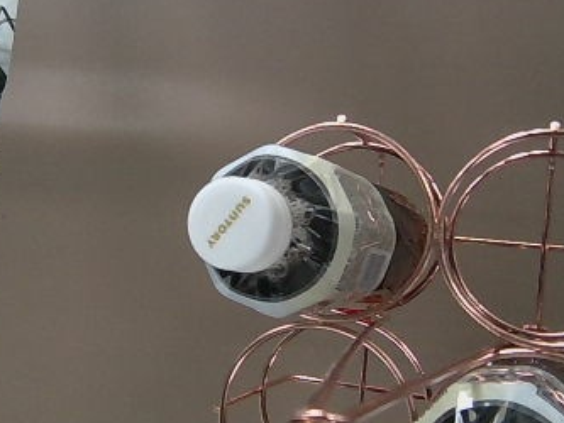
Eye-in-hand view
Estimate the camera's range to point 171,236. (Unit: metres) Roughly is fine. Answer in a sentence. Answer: It's about 0.60 m away.
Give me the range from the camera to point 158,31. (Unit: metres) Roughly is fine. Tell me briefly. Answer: Approximately 0.61 m.
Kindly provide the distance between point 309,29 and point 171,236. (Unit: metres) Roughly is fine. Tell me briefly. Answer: Roughly 0.19 m.
